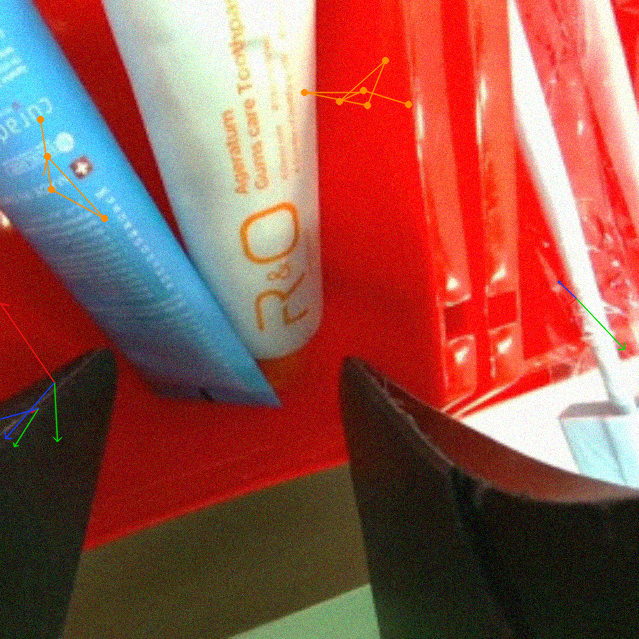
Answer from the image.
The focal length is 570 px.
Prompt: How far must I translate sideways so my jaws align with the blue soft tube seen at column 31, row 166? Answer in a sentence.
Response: My estimate is 0.035 m left.

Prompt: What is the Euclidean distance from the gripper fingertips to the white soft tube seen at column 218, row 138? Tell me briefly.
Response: 0.062 m, roughly.

